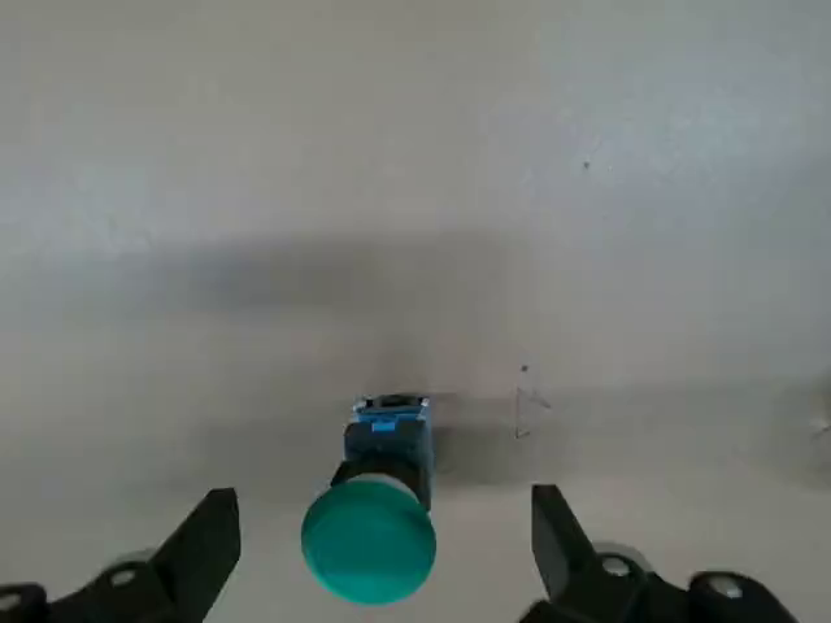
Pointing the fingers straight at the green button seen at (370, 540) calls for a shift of 0.2 inches left and 0.3 inches down.
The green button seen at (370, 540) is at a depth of 5.5 inches.
